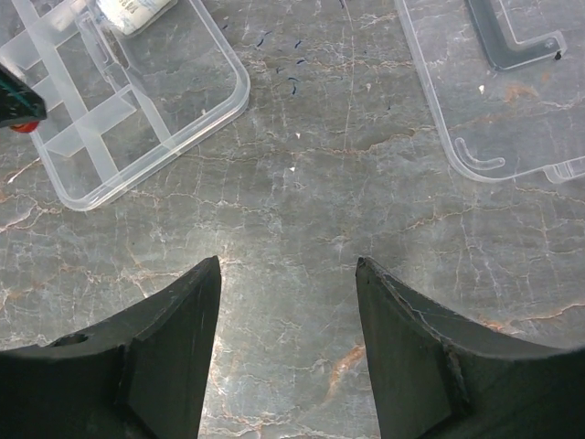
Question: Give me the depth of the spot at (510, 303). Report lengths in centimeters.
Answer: 23.8 centimeters

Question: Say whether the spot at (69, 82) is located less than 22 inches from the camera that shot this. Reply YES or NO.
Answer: YES

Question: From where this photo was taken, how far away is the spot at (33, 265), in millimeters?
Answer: 299 millimeters

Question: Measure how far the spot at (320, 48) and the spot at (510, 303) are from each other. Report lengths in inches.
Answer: 8.2 inches

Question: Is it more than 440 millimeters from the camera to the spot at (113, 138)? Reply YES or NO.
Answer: NO

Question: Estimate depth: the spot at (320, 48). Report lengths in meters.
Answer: 0.278 meters

